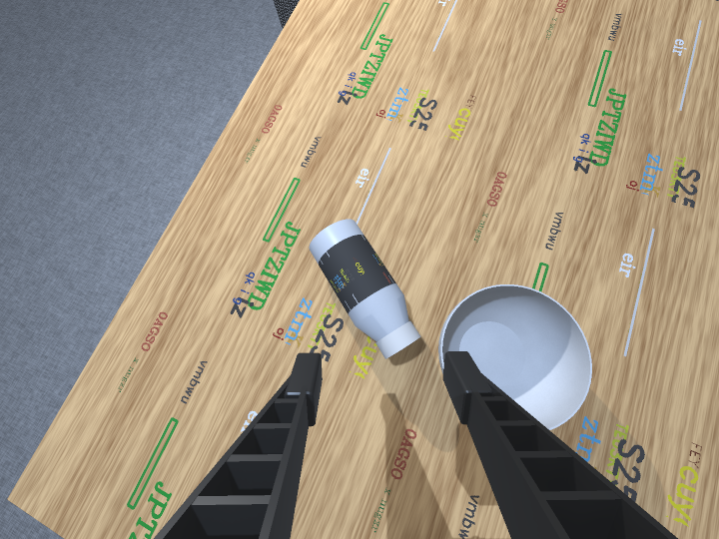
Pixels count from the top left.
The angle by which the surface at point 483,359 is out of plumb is 90°.
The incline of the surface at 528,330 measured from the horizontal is 44°.
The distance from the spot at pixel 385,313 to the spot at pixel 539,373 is 11.9 cm.
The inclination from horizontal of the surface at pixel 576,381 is 84°.
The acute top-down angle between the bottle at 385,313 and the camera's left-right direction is 59°.
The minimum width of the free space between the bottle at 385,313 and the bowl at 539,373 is 1.3 cm.
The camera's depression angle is 75°.
